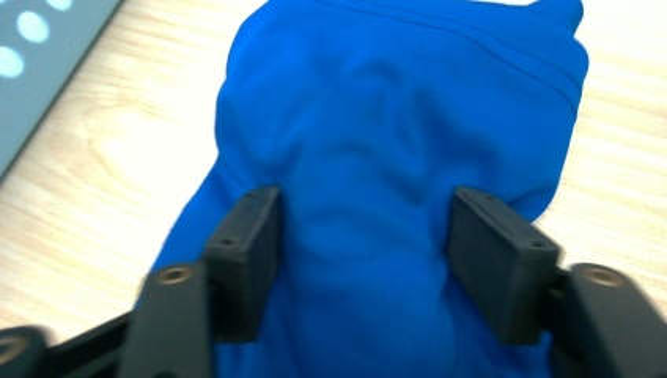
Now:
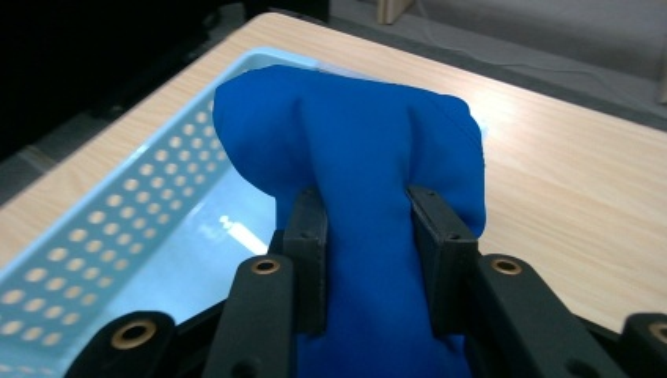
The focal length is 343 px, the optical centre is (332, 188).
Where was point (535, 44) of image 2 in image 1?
out of view
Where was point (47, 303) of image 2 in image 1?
out of view
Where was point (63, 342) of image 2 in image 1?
out of view
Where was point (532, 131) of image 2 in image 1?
out of view
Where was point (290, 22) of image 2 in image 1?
out of view
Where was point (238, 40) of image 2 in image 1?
out of view
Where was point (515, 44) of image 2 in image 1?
out of view
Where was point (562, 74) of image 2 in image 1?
out of view
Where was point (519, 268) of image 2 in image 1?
on the gripper
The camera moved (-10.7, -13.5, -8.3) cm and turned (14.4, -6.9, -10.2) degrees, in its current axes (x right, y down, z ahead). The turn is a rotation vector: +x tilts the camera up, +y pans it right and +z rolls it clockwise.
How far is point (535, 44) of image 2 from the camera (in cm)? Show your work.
Match in image 1: out of view, so can't triangulate
Estimated depth ≈ 149.0 cm
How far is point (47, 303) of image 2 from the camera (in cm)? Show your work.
Match in image 1: out of view, so can't triangulate
Estimated depth ≈ 21.7 cm
